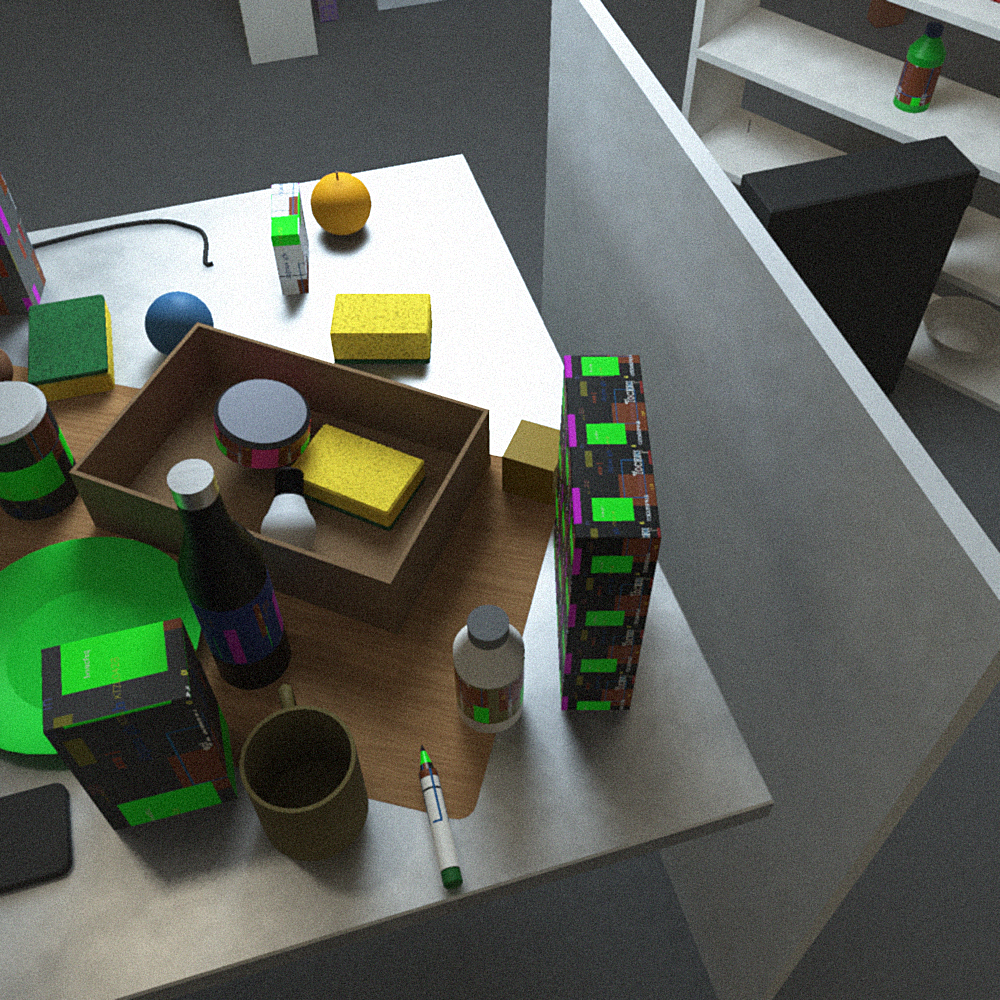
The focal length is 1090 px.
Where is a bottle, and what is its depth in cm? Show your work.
Location: (227, 582)
Edge pixels: (184, 587), (264, 560)
Span in pixels = sqrt((264 - 184)^2 + (587 - 560)^2) = 84 px
Real span ≈ 5.8 cm
Depth = focal length * real span / span in pixels = 1090 * 5.8 / 84 = 75.3 cm
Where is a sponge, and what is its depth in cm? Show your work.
Location: (71, 348)
Edge pixels: (28, 355), (112, 341)
Span in pixels = sqrt((112 - 28)^2 + (355 - 341)^2) = 85 px
Real span ≈ 8.1 cm
Depth = focal length * real span / span in pixels = 1090 * 8.1 / 85 = 103.9 cm
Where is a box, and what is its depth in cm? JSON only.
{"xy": [138, 723], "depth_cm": 70.0}
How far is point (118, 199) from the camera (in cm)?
266.8
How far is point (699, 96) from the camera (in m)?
2.28
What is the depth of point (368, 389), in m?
1.00
